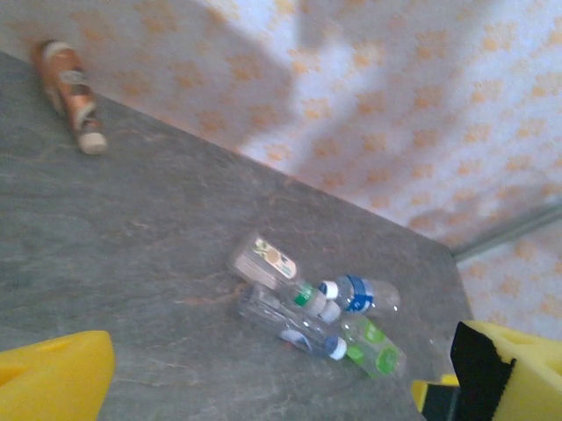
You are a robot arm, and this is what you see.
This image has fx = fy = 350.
<question>Is the surface at (217, 132) farther from the camera than the surface at (296, 313), or is it the other way around?</question>
<answer>surface at (217, 132)</answer>
<question>How far does the surface at (35, 87) lie from the point of view of this shot? In centimetres, please.</question>
<answer>50.4</answer>
<question>How far does the surface at (245, 394) sit from the surface at (123, 187)? In centimetres, please.</question>
<answer>33.5</answer>
<question>Find the depth of the surface at (82, 277). In centimetres, please.</question>
<answer>41.2</answer>
